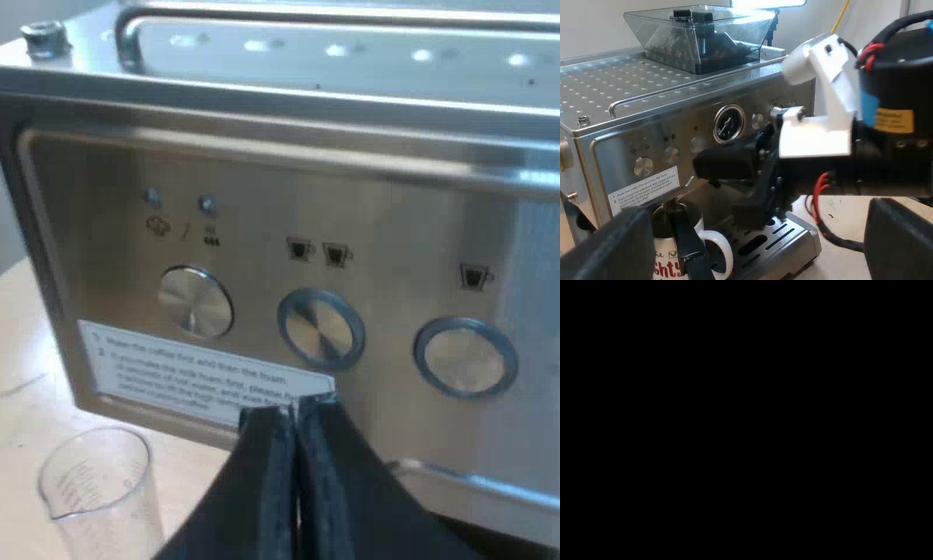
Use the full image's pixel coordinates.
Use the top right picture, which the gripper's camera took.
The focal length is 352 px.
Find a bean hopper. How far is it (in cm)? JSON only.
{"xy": [700, 35], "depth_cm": 39.5}
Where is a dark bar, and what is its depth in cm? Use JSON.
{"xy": [689, 245], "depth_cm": 33.6}
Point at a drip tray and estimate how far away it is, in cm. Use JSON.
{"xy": [793, 232], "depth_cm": 56.1}
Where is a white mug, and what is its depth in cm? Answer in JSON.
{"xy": [666, 257], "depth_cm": 42.8}
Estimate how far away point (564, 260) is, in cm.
8.2
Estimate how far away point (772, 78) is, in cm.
40.9
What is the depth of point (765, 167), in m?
0.251
